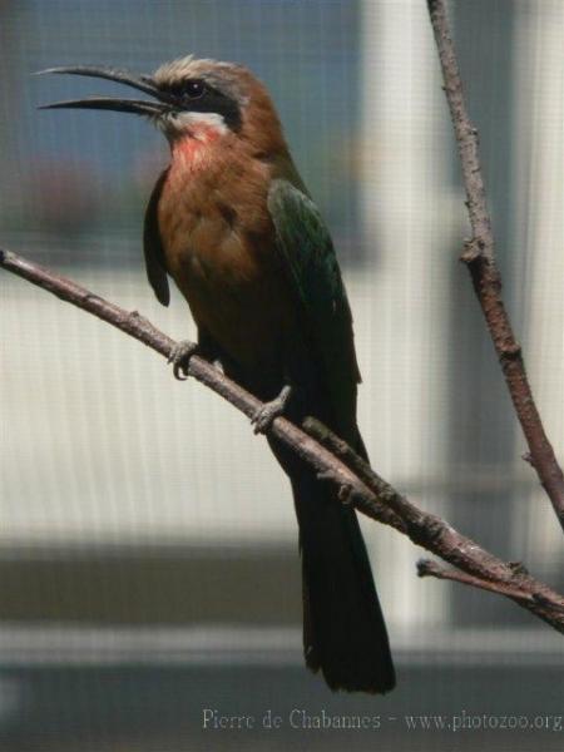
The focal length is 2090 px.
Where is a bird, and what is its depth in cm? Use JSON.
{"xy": [261, 316], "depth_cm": 67.1}
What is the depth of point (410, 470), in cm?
86.1
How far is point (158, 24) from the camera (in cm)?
81.8
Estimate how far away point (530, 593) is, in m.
0.48
